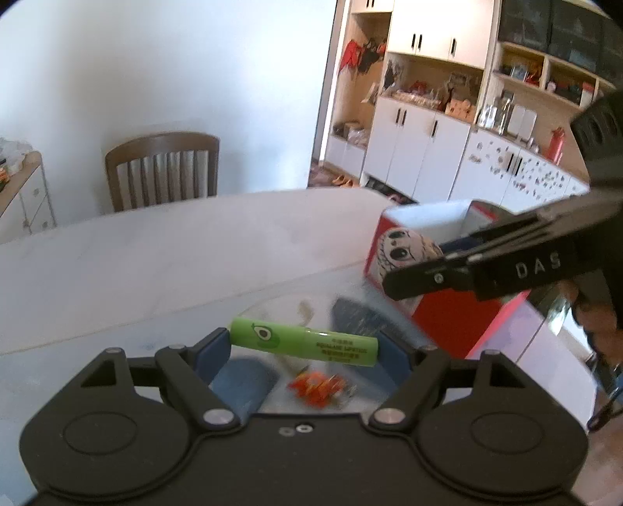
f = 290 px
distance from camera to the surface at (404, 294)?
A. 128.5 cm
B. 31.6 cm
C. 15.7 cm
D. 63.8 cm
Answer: C.
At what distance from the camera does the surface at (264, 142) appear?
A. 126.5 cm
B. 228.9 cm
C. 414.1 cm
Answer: A.
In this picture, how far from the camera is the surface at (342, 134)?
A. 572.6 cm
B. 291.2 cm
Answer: B.
